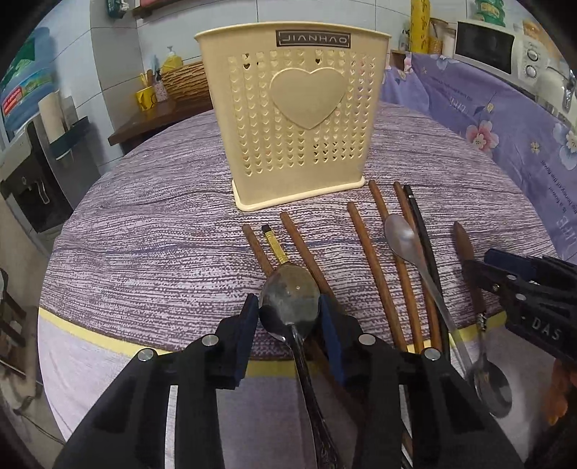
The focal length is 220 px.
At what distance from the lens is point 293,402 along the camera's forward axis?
9.8 centimetres

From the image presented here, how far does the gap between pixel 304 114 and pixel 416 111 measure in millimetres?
448

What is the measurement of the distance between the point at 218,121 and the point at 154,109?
85.5 centimetres

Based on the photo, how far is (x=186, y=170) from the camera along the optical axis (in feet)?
0.841

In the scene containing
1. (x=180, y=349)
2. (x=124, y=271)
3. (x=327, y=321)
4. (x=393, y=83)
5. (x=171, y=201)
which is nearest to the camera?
(x=327, y=321)

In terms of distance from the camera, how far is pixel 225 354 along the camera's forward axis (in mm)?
73

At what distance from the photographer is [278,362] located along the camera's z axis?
4.49 inches

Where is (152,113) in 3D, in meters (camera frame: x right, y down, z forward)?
(-0.507, -0.475, 0.598)

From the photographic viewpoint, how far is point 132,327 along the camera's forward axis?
12.4cm

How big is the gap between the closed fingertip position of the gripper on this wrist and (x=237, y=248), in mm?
62

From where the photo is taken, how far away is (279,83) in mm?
118

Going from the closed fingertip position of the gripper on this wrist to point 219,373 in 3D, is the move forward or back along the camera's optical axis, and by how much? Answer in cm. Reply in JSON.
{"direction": "back", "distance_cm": 6.6}

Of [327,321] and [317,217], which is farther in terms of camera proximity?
[317,217]

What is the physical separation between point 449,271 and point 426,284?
0.038 metres

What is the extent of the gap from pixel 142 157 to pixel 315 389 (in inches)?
16.24

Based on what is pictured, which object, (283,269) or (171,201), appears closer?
(283,269)

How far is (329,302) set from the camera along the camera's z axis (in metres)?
0.105

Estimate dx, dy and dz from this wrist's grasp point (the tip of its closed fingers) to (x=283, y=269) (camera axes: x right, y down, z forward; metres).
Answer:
(-0.003, -0.018, 0.006)

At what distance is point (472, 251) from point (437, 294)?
0.219 ft

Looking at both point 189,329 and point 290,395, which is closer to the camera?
point 290,395

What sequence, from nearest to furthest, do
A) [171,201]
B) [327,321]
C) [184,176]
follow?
[327,321] < [171,201] < [184,176]

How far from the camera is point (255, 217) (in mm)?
190

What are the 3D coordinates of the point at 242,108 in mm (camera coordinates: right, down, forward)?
(-31, -89, 126)

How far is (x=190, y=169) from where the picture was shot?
25.7 centimetres

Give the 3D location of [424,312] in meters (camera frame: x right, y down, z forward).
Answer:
(0.094, 0.048, 0.127)

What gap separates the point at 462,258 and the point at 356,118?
0.149 m

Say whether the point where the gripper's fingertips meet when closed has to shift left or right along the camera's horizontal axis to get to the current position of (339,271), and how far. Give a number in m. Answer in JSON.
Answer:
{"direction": "right", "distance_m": 0.035}
